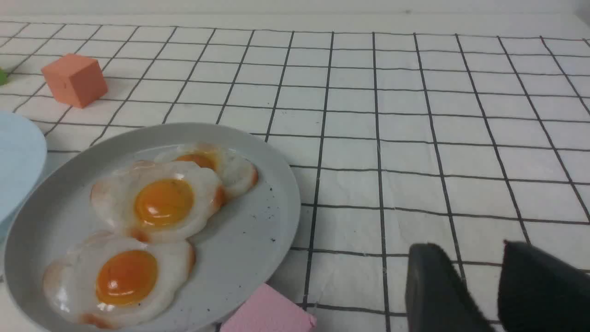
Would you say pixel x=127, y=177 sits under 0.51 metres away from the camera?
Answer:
Yes
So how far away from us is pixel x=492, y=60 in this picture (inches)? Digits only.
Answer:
17.5
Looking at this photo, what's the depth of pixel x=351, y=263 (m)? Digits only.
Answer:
0.264
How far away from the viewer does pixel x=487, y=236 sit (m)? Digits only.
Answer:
0.277
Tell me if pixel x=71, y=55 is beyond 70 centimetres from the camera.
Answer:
No
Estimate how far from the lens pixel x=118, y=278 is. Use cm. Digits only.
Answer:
24.9
